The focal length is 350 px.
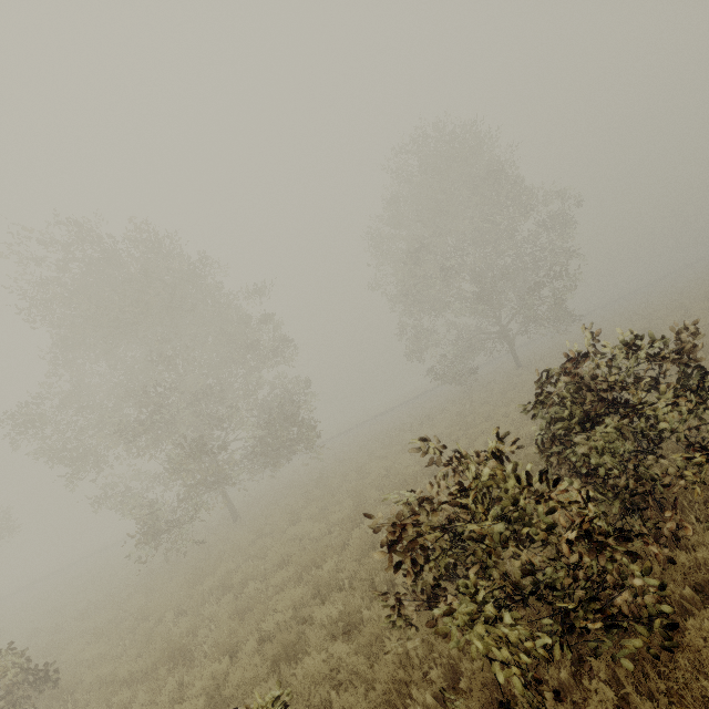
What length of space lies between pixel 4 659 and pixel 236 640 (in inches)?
211

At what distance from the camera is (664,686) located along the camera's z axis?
3.22 meters

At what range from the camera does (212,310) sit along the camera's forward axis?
20875 millimetres

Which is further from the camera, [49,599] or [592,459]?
[49,599]

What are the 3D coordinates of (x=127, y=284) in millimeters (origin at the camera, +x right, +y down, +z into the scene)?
(-11124, -3454, 17406)

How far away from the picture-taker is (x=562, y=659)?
13.1ft

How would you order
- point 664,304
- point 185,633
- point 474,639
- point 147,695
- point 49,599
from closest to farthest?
point 474,639
point 147,695
point 185,633
point 49,599
point 664,304

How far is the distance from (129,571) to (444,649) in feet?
72.5

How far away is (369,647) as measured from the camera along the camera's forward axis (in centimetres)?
558

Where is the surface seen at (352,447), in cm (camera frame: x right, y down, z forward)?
(-12, 686, 2630)

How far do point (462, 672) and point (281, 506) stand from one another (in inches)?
611

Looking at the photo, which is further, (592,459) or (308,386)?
(308,386)

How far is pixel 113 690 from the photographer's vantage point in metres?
7.60

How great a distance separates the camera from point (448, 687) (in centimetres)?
456

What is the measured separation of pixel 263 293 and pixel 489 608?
22.5 meters

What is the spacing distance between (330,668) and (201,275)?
18.4m

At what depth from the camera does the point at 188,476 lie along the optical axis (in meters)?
14.7

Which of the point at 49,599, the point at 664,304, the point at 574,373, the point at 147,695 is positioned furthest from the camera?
the point at 664,304

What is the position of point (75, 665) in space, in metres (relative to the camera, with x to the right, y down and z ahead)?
(-8.12, 9.06, 10.34)

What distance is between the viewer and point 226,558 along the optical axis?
44.4ft

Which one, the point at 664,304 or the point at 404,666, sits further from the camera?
the point at 664,304
